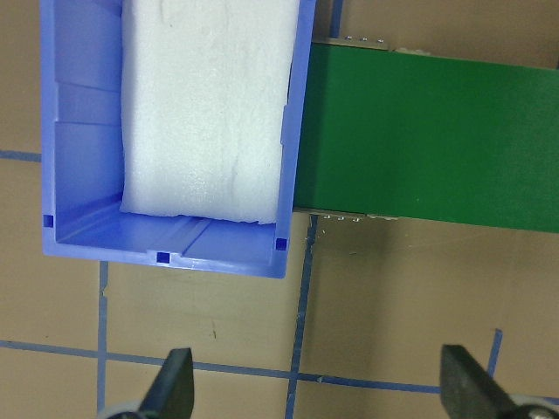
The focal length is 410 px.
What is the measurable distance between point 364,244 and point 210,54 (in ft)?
0.869

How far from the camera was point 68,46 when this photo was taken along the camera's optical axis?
0.339 meters

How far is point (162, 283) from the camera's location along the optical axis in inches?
19.23

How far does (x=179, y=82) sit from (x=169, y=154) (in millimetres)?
74

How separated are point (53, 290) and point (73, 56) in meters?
0.291

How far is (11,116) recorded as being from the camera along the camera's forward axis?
0.456 metres

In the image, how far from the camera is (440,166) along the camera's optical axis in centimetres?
39.4

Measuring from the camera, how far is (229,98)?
1.365 ft

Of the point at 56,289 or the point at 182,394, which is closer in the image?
the point at 182,394

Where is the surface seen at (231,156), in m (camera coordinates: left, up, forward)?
(0.058, 0.055, 0.427)

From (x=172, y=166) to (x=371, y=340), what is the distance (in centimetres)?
31.3

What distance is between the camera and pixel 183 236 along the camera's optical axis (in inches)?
15.37

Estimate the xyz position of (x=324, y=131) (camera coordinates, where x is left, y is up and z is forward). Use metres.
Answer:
(-0.036, 0.075, 0.391)

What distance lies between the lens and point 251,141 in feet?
1.390

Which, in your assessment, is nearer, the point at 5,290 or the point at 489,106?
the point at 489,106

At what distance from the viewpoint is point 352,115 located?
0.388 m

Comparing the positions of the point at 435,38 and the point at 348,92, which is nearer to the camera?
the point at 348,92

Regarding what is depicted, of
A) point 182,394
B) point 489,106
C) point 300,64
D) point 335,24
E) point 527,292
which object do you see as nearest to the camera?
point 182,394

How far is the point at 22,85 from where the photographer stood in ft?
1.466

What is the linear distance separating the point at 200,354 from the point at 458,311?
0.319m

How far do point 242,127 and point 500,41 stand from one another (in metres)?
0.283

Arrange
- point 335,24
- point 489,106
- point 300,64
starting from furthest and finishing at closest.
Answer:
point 335,24
point 489,106
point 300,64

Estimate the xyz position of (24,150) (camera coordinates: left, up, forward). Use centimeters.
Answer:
(30.0, 6.7, 46.3)
